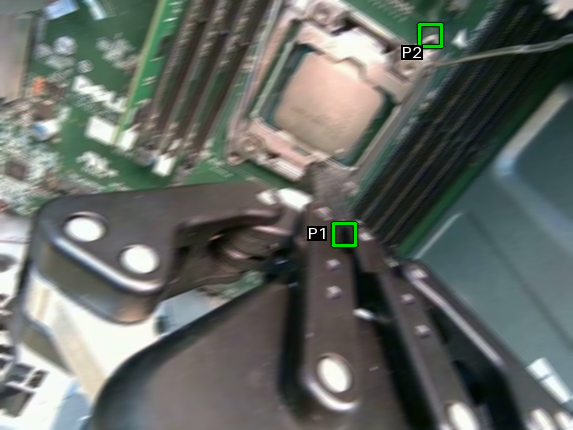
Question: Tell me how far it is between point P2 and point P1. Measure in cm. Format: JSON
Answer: {"answer_cm": 10.8}

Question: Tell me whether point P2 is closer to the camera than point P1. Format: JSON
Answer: {"answer": false}

